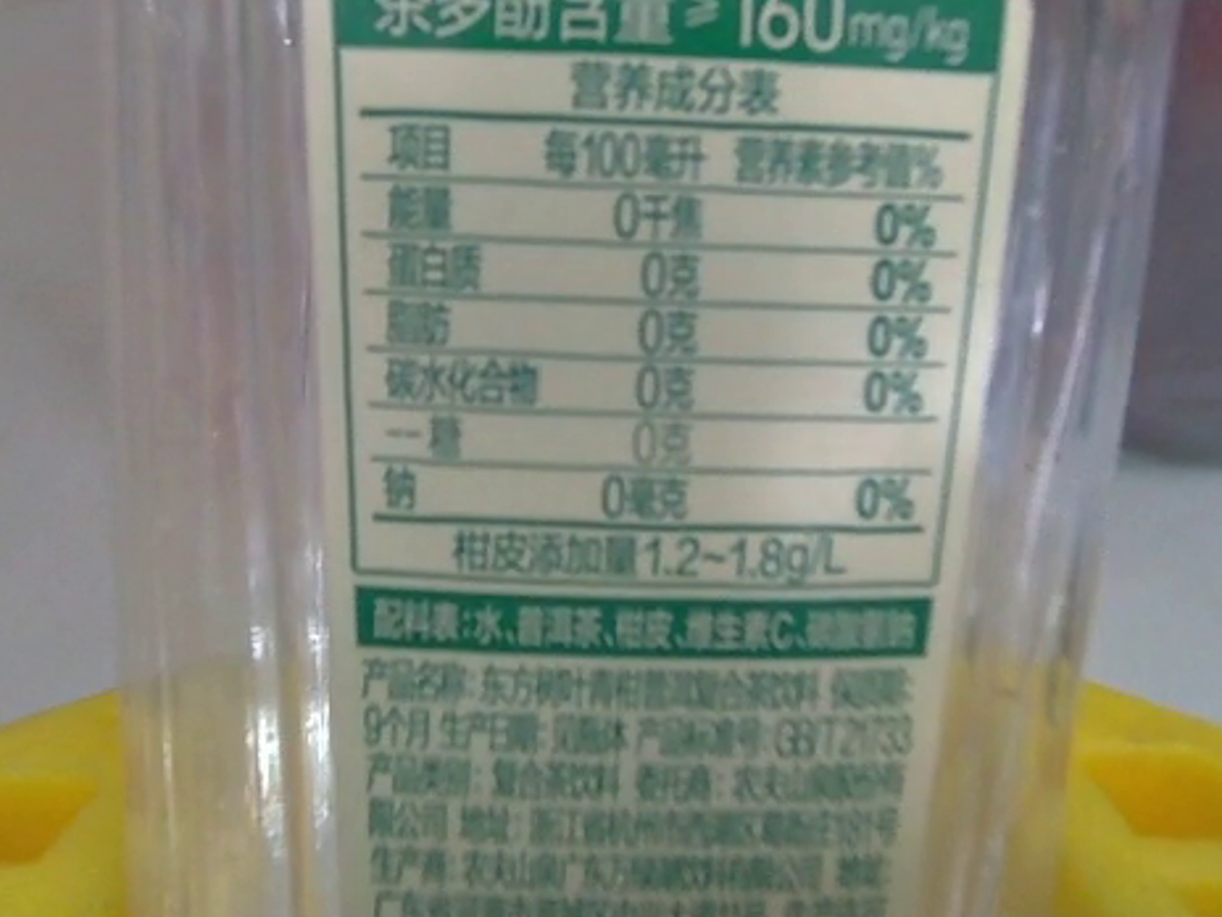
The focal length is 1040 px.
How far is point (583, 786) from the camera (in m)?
0.064
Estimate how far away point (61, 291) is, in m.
0.238
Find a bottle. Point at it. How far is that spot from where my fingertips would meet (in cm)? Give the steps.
Where the fingertips would meet: pixel (579, 705), depth: about 9.4 cm
Bottle: pixel (641, 83), depth: about 5.9 cm
Ahead = object depth - fingertip depth = 5.9 - 9.4 = -3.5 cm
Right of the fingertips: about 0.3 cm
Down from the fingertips: about -4.8 cm
Distance = sqrt(ahead^2 + right^2 + down^2) = sqrt((-3.5)^2 + 0.3^2 + (-4.8)^2) = 5.9 cm
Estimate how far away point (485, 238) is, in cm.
6.1
